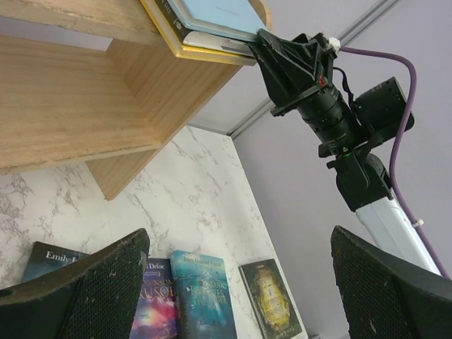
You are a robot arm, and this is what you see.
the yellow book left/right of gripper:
left
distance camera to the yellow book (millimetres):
286
